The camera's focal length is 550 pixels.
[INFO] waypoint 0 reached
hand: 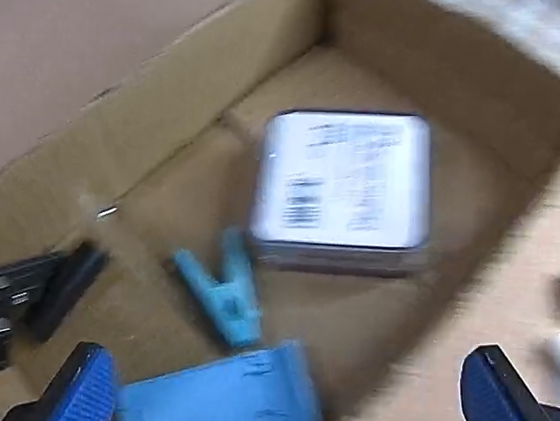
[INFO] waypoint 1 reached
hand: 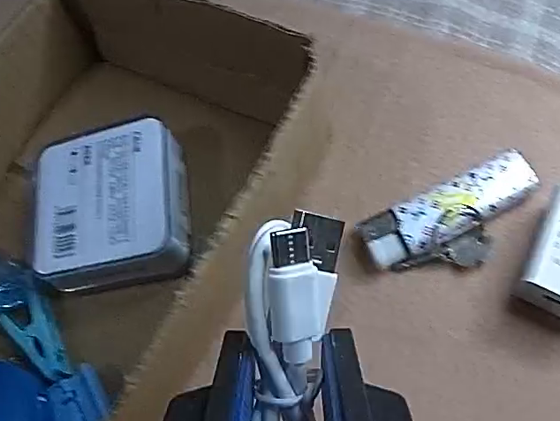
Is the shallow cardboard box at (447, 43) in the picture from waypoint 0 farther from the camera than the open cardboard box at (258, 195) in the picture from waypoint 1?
yes

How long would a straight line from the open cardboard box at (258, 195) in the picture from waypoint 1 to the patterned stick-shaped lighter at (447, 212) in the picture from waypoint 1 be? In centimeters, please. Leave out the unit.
8.6

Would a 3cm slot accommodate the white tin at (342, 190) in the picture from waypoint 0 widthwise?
no

